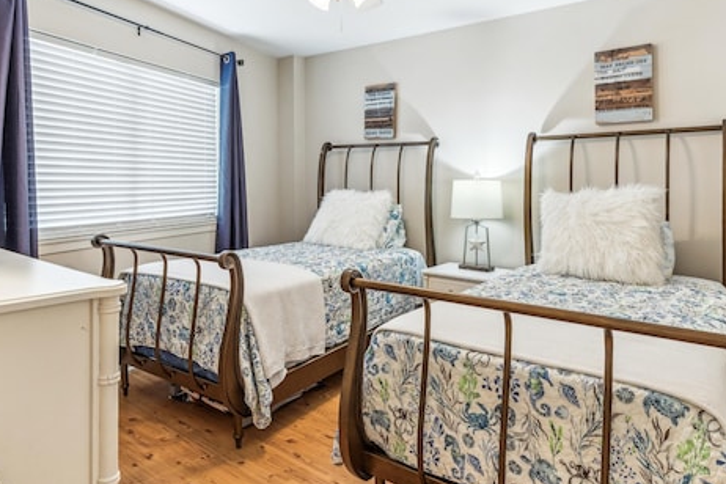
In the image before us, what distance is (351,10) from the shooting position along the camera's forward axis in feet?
11.3

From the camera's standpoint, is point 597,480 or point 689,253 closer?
point 597,480

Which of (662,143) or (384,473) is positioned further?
(662,143)

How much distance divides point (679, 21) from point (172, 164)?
3.27 m

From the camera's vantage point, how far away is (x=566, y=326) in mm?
1715

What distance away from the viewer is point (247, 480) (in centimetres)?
205

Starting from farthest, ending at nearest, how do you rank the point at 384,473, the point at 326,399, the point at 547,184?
the point at 547,184, the point at 326,399, the point at 384,473

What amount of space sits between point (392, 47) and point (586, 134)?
1.65m

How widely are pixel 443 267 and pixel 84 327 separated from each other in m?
2.77

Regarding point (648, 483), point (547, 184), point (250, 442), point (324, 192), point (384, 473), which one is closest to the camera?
point (648, 483)

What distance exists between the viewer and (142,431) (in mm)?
2414

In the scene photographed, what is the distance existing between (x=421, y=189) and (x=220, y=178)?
1553 mm

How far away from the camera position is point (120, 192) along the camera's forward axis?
324 cm

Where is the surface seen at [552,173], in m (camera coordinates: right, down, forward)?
(1.22, -0.44, 3.43)

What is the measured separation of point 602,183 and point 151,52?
3029mm

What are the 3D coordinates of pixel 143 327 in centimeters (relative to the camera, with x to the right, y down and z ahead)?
(-118, 46, 266)

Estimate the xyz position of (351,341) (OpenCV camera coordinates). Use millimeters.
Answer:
(-44, 346, 1752)

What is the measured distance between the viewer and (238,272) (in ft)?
7.15

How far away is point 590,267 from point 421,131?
70.6 inches

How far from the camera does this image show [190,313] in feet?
8.07

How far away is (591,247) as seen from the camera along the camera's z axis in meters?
2.71

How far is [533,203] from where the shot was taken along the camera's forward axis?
349 centimetres
